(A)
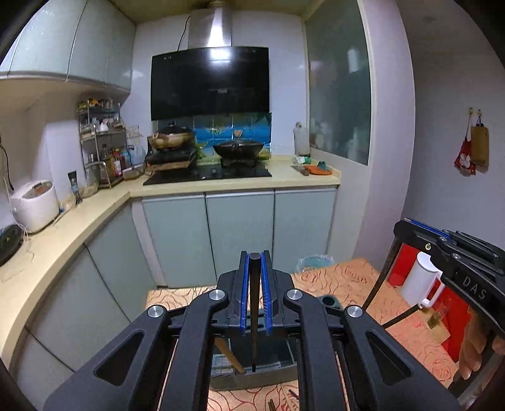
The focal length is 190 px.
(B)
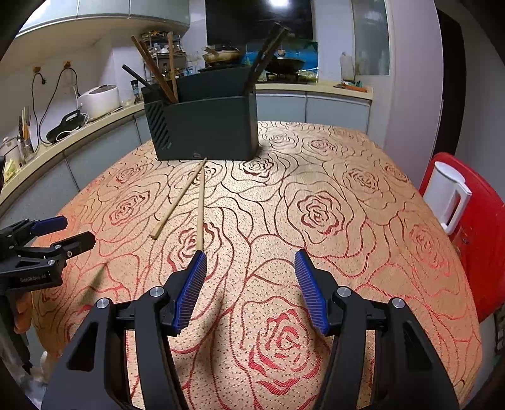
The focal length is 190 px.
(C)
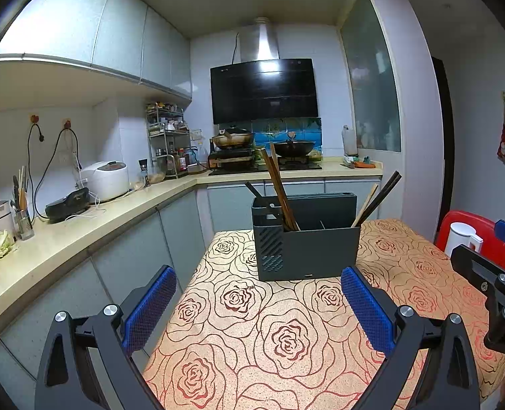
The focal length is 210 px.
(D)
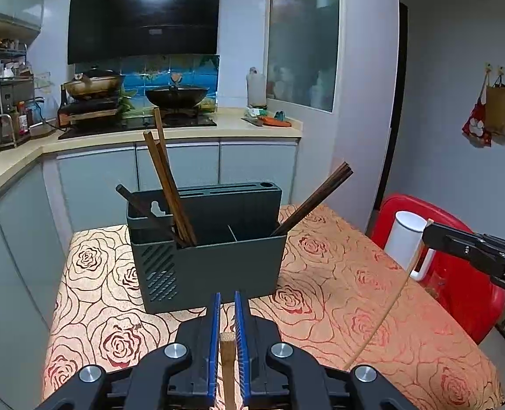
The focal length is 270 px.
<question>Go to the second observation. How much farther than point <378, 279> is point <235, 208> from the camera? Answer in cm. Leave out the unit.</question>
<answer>9.3</answer>
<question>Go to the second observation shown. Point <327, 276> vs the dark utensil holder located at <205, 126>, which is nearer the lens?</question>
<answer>point <327, 276></answer>
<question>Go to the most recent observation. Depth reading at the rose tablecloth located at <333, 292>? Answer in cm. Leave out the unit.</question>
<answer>43.7</answer>
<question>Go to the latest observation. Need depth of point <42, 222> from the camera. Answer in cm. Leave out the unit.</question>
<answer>89.2</answer>
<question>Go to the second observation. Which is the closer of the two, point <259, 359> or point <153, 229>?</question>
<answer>point <259, 359></answer>
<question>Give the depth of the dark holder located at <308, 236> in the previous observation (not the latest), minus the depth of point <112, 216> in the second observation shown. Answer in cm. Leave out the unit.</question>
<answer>14.0</answer>
